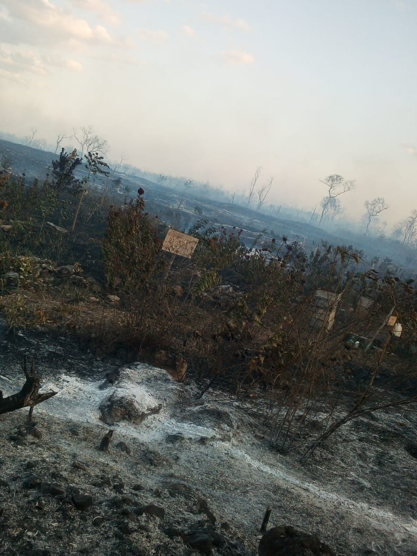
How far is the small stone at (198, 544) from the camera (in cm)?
183.2
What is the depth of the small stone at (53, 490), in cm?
193.2
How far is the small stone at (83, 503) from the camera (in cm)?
189.1
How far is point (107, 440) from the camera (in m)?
2.770
